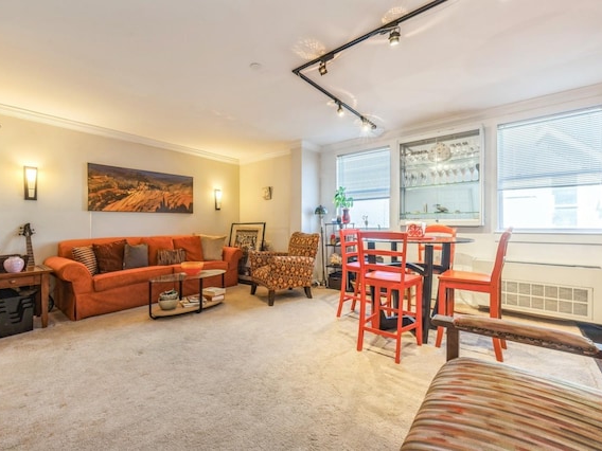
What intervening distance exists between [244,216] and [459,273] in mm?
4373

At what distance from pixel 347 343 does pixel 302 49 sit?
2.57m

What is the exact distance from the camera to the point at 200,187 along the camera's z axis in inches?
213

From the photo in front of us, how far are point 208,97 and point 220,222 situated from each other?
3003 mm

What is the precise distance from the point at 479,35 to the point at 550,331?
7.30 feet

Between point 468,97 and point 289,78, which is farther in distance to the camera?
point 468,97

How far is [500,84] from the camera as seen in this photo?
303 cm

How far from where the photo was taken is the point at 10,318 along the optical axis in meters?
2.69

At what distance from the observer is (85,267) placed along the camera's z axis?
10.7 ft

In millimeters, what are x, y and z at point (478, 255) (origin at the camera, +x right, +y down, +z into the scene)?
(2302, 391, 3784)

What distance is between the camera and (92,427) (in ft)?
4.89

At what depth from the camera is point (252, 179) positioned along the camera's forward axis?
591cm

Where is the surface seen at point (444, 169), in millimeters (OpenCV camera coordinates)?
(2014, -786, 4078)

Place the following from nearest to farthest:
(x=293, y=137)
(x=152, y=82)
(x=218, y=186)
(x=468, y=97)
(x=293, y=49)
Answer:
(x=293, y=49) → (x=152, y=82) → (x=468, y=97) → (x=293, y=137) → (x=218, y=186)

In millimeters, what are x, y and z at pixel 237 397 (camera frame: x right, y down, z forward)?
(-399, 1080, 1772)

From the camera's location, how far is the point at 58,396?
175cm

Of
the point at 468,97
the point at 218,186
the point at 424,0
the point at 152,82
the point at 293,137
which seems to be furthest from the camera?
the point at 218,186

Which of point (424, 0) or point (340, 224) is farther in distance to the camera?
point (340, 224)

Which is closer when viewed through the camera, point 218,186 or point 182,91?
point 182,91

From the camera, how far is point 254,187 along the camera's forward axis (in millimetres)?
5863

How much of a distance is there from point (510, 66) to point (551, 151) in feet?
4.47

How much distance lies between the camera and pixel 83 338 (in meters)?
2.65

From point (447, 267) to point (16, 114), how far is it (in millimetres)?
5292
